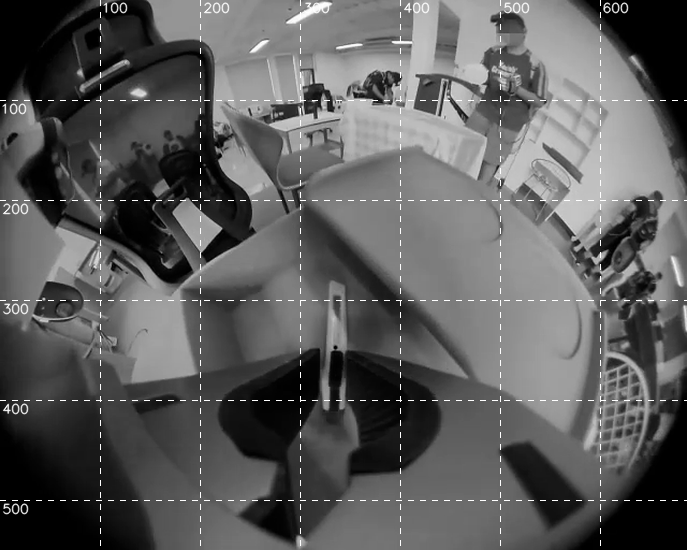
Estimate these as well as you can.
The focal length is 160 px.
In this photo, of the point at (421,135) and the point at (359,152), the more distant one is the point at (359,152).
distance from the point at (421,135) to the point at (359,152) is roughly 427 mm
